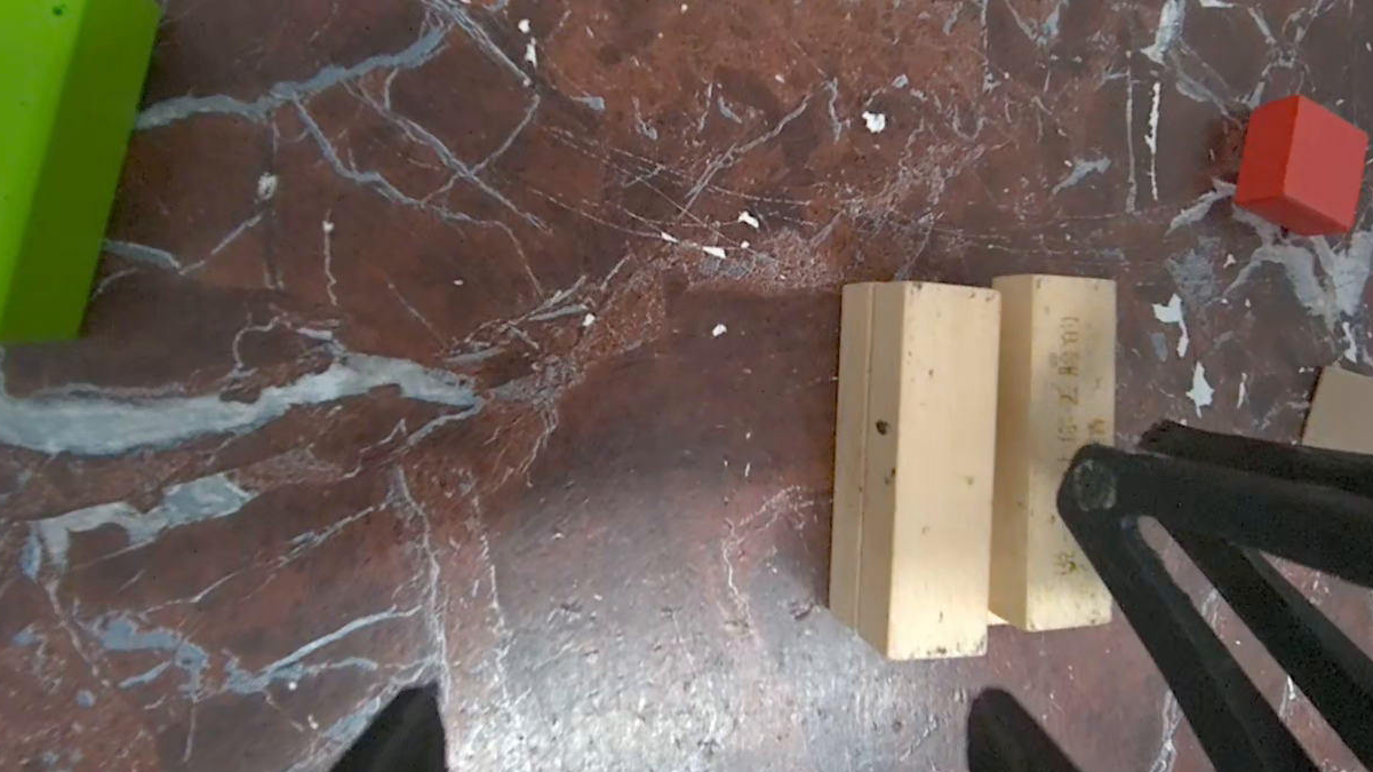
### I'm curious, is the red cube at (1302,166) narrower than 80 mm?
[a] Yes
[b] No
a

### If the camera stays put, does the red cube at (1302,166) need to go right or left to end up horizontally centred?
[a] left
[b] right
a

